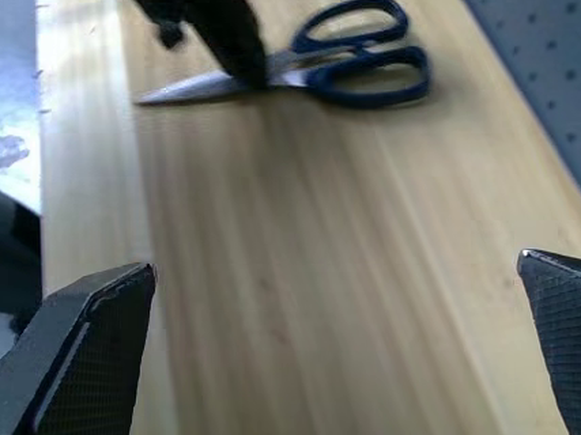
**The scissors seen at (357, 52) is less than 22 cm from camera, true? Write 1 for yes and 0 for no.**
0

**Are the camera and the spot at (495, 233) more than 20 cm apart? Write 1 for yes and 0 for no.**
1

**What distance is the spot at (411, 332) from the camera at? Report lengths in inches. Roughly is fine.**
About 10 in.

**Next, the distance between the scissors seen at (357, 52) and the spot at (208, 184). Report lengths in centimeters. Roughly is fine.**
About 14 cm.

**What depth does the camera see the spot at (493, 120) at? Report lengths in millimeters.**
About 323 mm.

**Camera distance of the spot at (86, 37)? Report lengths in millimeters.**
About 353 mm.

